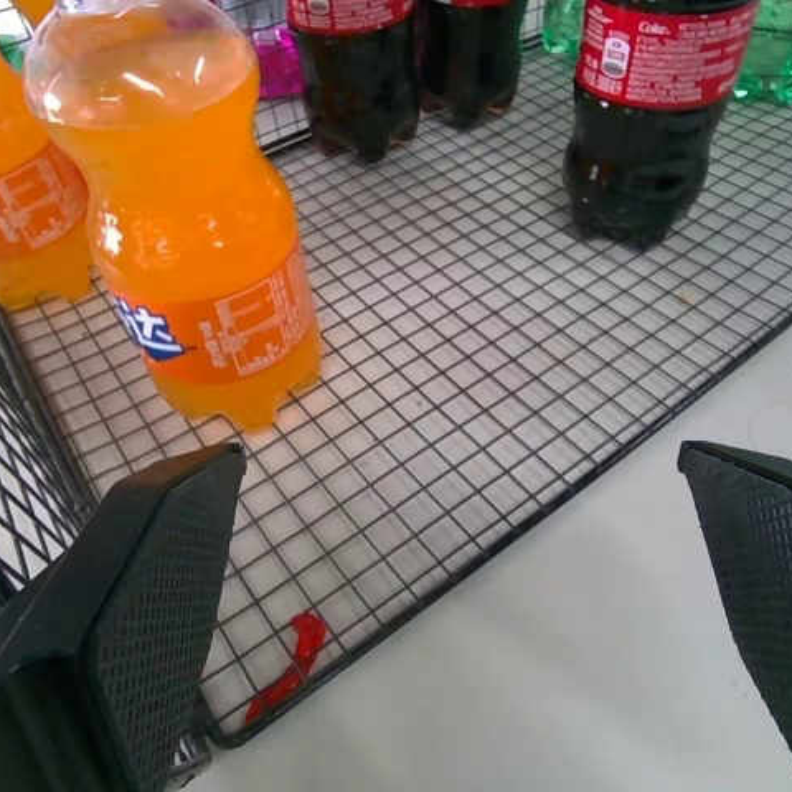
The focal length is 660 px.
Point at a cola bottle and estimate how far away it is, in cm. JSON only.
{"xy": [659, 66], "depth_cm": 22.8}
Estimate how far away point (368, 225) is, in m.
0.314
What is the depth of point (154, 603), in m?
0.071
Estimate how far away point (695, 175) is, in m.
0.266
